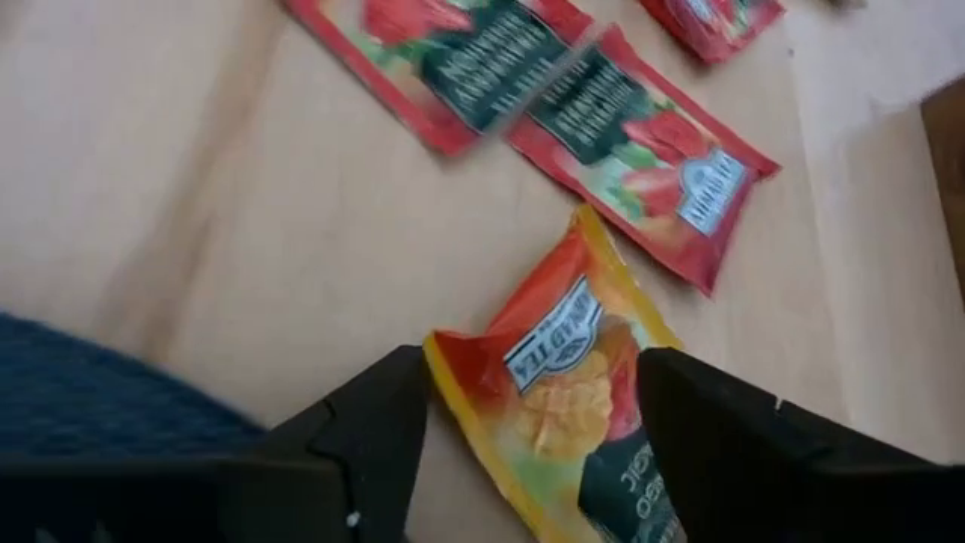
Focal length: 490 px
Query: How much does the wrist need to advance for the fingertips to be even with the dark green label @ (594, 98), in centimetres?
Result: Something like 6.4 centimetres.
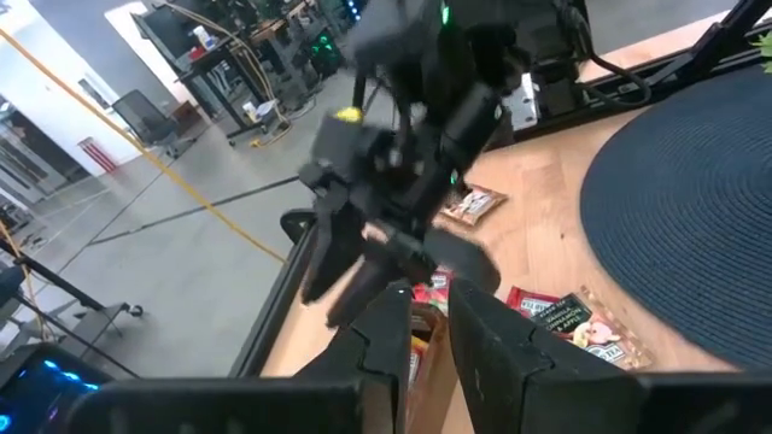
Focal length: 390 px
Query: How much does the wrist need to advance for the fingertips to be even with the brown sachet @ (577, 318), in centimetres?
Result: Something like 16.5 centimetres.
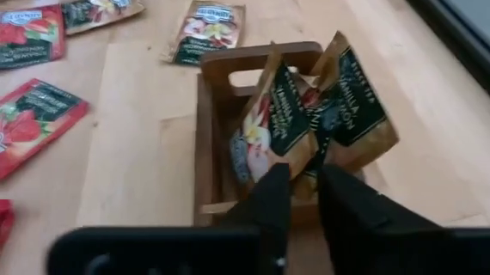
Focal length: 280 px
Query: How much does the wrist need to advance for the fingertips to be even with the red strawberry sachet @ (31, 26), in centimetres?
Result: Something like 16.9 centimetres.
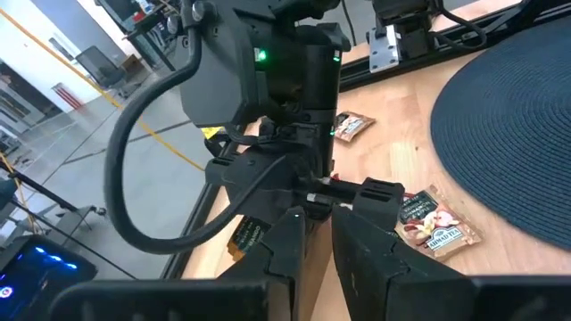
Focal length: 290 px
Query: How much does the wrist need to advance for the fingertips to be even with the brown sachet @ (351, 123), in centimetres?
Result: Something like 36.4 centimetres.
